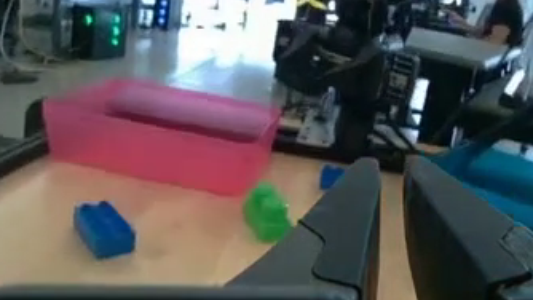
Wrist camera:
Question: Would pushing the blue block at (106, 233) to the left, as seen from the camera, move it toward the green block at (265, 209)?
Answer: no

Question: Suppose a pointer is wrongly resting on the green block at (265, 209) instead of the blue block at (106, 233). To fix it, should it slide right or left in the picture?
Answer: left

